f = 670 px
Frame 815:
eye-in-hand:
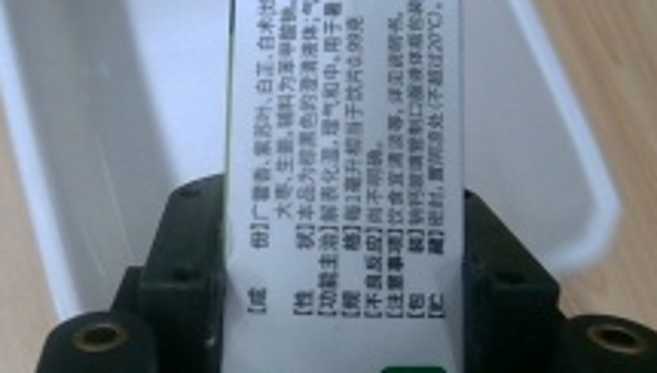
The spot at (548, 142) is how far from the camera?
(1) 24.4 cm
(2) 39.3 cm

1

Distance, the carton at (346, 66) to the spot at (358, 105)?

0.5 cm

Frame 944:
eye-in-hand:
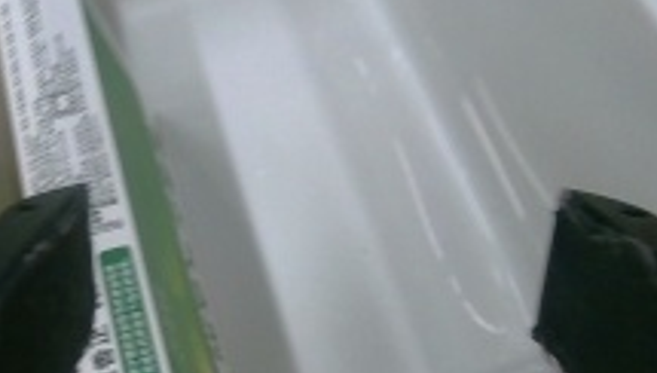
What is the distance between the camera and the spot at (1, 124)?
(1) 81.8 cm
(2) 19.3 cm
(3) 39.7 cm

2

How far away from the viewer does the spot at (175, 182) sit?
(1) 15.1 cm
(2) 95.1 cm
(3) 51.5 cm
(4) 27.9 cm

4

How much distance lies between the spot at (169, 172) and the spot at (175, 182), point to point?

0.5 cm

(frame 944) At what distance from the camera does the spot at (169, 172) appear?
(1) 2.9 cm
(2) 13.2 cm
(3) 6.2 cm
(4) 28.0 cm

4

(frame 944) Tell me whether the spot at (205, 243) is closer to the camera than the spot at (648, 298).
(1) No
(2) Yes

1

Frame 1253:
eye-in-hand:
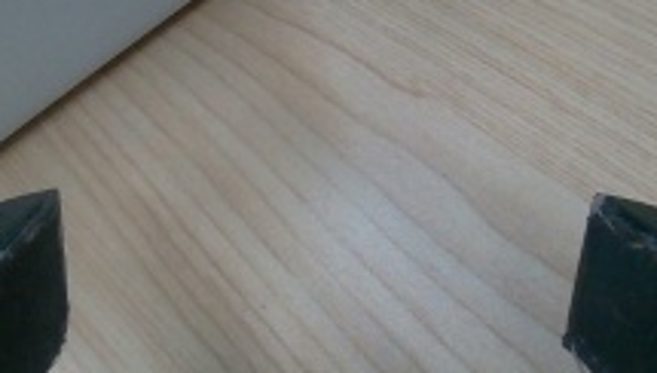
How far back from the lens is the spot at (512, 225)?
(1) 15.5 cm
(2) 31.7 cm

1

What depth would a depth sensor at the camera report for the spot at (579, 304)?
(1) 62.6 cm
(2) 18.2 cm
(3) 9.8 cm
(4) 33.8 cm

3

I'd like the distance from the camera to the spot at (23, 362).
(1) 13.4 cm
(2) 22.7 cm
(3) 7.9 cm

3

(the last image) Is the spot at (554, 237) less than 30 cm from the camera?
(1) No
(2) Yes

2

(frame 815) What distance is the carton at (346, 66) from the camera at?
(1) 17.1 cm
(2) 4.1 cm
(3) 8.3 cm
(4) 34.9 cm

3

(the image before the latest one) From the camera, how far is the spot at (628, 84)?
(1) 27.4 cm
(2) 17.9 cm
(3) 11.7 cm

2

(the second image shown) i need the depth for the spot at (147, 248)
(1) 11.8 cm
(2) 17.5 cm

2

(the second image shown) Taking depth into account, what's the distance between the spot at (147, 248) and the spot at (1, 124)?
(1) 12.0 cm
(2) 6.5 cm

2

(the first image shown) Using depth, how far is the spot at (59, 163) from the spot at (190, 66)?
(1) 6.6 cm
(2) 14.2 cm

2

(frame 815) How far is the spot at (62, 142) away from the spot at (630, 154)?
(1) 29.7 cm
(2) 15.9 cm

1

